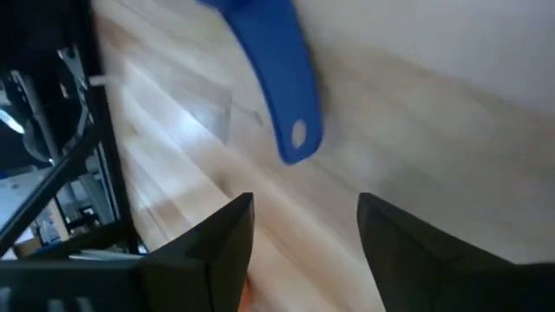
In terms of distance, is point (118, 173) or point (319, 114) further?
point (118, 173)

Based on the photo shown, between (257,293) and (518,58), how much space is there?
0.212m

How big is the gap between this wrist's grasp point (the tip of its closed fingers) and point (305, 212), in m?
0.033

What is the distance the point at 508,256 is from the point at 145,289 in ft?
0.302

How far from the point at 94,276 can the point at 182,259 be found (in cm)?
2.6

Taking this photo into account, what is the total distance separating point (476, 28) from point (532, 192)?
43mm

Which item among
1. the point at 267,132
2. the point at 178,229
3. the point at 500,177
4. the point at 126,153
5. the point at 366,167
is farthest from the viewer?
the point at 126,153

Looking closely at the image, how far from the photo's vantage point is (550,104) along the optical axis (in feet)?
0.201

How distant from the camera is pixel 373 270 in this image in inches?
3.67

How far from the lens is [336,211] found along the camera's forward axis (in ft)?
0.405

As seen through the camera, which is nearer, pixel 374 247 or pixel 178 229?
pixel 374 247

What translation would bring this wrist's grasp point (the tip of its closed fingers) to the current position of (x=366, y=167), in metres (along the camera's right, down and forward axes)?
(0.022, -0.015, -0.005)

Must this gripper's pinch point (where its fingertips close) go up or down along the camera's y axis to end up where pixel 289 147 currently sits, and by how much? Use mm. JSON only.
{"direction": "up", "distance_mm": 23}

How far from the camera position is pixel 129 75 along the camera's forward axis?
29.7 centimetres

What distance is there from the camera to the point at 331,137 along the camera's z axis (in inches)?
4.44

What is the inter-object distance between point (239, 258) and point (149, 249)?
1.612 ft

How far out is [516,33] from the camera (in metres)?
0.062

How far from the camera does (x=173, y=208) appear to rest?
0.318 metres

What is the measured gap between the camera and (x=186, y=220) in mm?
296

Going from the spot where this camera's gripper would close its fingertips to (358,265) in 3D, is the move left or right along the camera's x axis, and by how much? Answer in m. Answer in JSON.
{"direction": "right", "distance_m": 0.024}

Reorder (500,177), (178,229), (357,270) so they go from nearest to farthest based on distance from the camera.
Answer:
1. (500,177)
2. (357,270)
3. (178,229)

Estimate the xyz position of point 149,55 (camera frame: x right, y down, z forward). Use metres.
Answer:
(-0.114, -0.089, 0.241)

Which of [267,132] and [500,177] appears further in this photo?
[267,132]

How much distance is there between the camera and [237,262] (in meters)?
0.080

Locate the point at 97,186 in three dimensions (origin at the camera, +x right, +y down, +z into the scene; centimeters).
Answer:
(-31.4, 5.1, 47.6)

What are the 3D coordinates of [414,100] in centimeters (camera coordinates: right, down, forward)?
(4.1, -1.7, 8.3)
